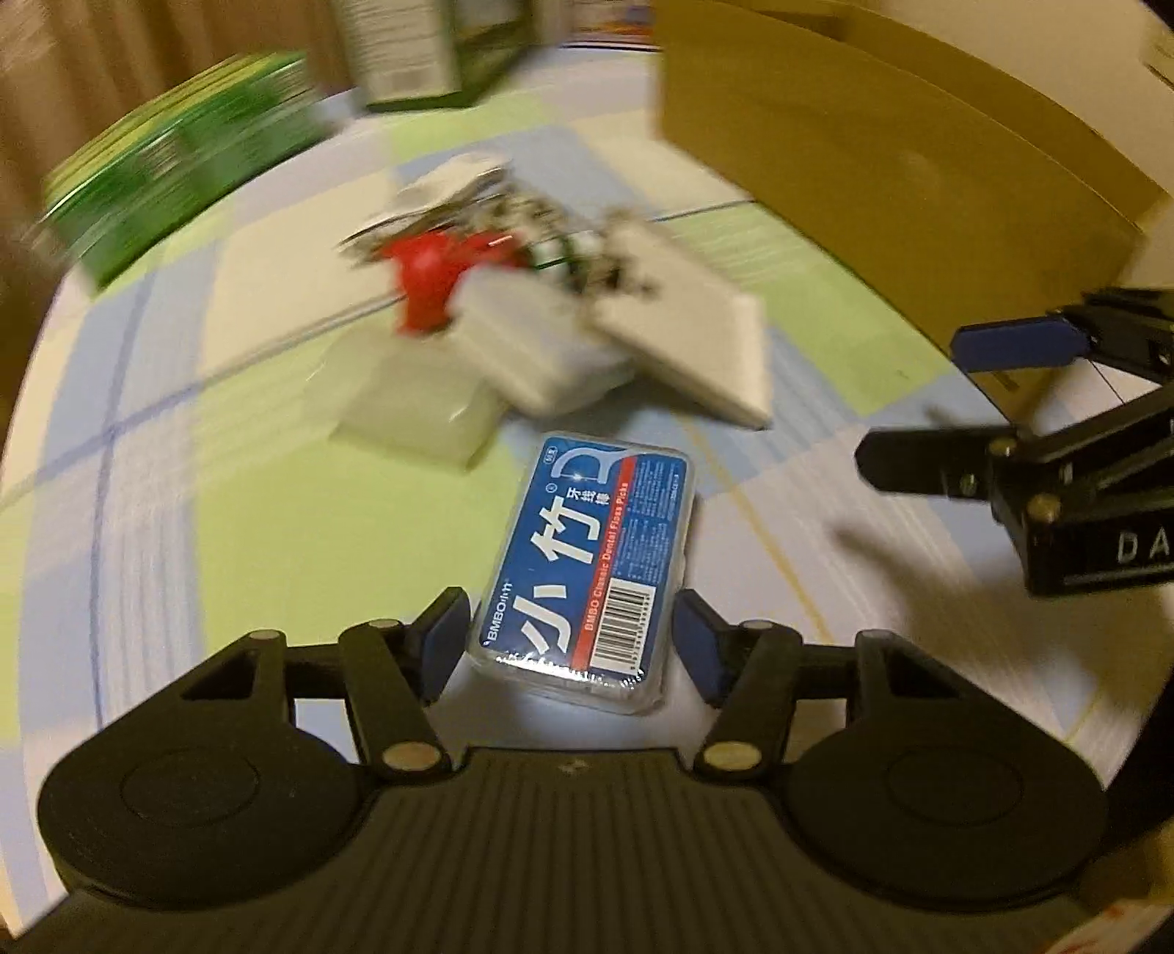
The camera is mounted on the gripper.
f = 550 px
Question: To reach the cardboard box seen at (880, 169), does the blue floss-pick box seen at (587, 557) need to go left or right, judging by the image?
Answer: right

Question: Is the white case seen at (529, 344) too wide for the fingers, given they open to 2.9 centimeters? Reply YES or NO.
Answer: YES

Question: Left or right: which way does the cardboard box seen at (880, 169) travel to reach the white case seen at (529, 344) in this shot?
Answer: left

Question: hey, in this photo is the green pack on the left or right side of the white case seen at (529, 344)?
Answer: left

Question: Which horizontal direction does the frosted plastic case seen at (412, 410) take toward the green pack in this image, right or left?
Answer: left

